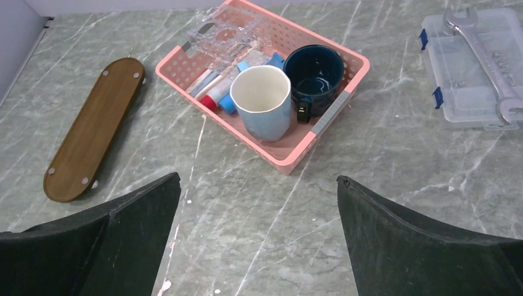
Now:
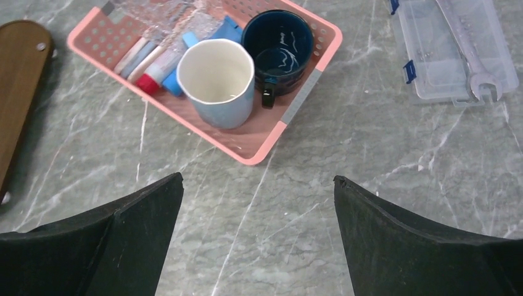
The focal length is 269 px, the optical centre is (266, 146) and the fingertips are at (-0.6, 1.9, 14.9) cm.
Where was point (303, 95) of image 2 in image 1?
[331, 111]
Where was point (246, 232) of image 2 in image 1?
[276, 232]
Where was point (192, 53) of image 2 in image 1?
[243, 75]
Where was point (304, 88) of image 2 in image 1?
[333, 106]
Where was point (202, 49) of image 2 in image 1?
[251, 72]
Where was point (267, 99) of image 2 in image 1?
[301, 115]
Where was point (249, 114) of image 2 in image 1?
[287, 129]
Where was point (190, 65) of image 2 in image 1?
[241, 84]
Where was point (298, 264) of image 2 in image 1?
[322, 268]
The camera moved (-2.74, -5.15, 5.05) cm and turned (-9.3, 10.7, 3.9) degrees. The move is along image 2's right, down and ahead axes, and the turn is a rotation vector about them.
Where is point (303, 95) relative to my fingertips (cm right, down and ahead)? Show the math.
In image 1: (331, 111)
Lens distortion: small
Without the rotation = (331, 111) rotated by (9.3, -10.7, -3.9) degrees = (277, 64)
Parallax in y = 64 − 95 = -31 px
Pixels from centre = 64 − 146 = -82 px
Depth = (focal length × move down − pixels from centre × move ahead) ÷ parallax = (269 × (-5.15) − (-82) × 5.05) ÷ (-31) = (-1385.35 − (-414.1)) ÷ (-31) = -971.25 ÷ (-31) = 31.3 cm
Right of the camera = (x − centre x) × depth ÷ focal length = (303 − 266) × 31.3 ÷ 269 = 4.3 cm
Down from the camera = (y − centre y) × depth ÷ focal length = (95 − 146) × 31.3 ÷ 269 = -5.9 cm
From the fingertips = (right, down, depth) − fingertips = (4.3, -5.9, 31.3) − (-0.6, 1.9, 14.9) = (4.9, -7.8, 16.4) cm
Between the fingers? no
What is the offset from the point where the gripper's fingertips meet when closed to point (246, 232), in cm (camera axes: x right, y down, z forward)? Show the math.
In image 1: (276, 232)
Lens distortion: small
Without the rotation = (276, 232) rotated by (9.3, -10.7, -3.9) degrees = (230, 187)
Parallax in y = 187 − 232 = -45 px
Pixels from centre = 187 − 146 = 41 px
Depth = (focal length × move down − pixels from centre × move ahead) ÷ parallax = (269 × (-5.15) − 41 × 5.05) ÷ (-45) = (-1385.35 − 207.05) ÷ (-45) = -1592.4 ÷ (-45) = 35.4 cm
Right of the camera = (x − centre x) × depth ÷ focal length = (246 − 266) × 35.4 ÷ 269 = -2.6 cm
Down from the camera = (y − centre y) × depth ÷ focal length = (232 − 146) × 35.4 ÷ 269 = 11.3 cm
From the fingertips = (right, down, depth) − fingertips = (-2.6, 11.3, 35.4) − (-0.6, 1.9, 14.9) = (-2.0, 9.4, 20.5) cm
Between the fingers? no
